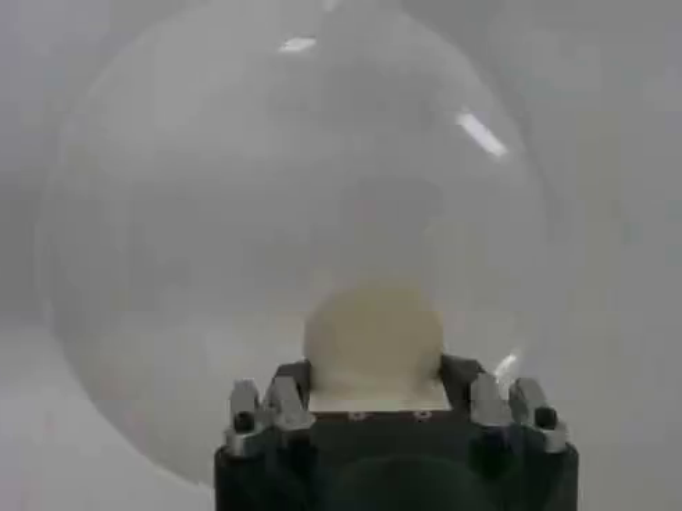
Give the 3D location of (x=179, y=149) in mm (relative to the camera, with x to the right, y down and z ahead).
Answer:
(-101, -66, 293)

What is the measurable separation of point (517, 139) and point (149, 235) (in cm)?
28.8

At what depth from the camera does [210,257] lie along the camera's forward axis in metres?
0.300

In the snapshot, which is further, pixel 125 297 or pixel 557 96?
pixel 557 96

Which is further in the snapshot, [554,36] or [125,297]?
[554,36]

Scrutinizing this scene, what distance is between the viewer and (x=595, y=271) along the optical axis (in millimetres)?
391

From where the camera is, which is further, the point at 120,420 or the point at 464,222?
the point at 464,222

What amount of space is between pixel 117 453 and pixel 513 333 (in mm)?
292

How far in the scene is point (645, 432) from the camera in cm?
40.3

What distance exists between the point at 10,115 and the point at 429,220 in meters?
0.274

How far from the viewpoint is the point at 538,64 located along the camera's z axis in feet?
1.239

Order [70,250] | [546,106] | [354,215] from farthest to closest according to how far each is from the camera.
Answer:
[546,106] > [354,215] > [70,250]

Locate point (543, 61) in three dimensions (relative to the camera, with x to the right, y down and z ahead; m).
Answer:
(0.170, -0.162, 0.379)

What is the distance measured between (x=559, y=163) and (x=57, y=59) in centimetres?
37.2

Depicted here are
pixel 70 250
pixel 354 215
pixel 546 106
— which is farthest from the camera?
pixel 546 106

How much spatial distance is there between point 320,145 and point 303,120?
2.0cm

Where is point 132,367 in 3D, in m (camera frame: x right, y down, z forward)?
(-0.130, 0.070, 0.290)

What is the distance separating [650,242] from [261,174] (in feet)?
1.146

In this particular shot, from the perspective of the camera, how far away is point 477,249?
1.139 feet

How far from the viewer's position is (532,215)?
14.66 inches

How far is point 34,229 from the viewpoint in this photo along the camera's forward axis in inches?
10.92

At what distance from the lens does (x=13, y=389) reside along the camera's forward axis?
0.275 m

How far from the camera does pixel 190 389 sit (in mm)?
300
